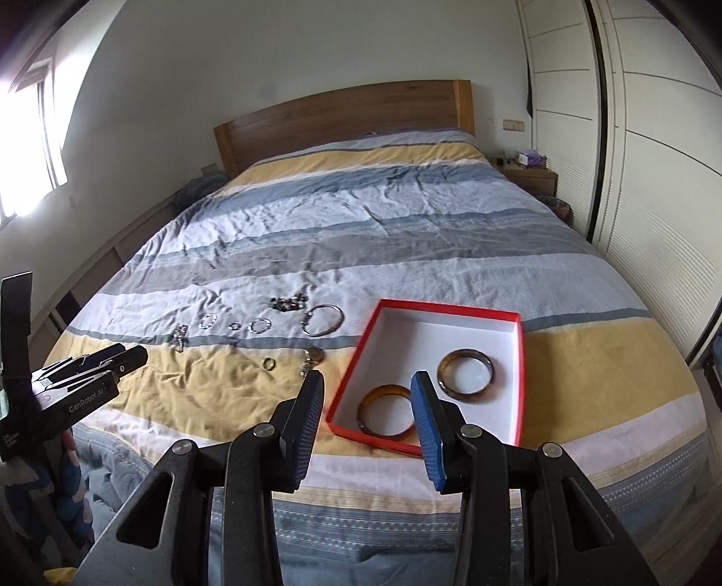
Estimate the camera's range to pixel (524, 92). Measure in inches. Roughly is fine. Say it as you would aloud.
fifty-one inches
How much distance separates the camera from pixel (189, 306)? Measure in inches. Roughly is fine. Say it as you would aloud.
twenty-one inches
For pixel (295, 146) and pixel (176, 328), which is farther from the camera?
pixel (295, 146)
Which has the larger depth value, pixel (383, 394) or pixel (409, 315)?
pixel (409, 315)
I want to know how far pixel (360, 167) is from the camera. Measure in inches. Roughly is fine. Say it as you would aloud.
fifty-one inches
Between pixel (176, 328) and pixel (383, 394), what's the distance? Measure in inches. Roughly is fine. Say it as you would aloud.
eighteen inches
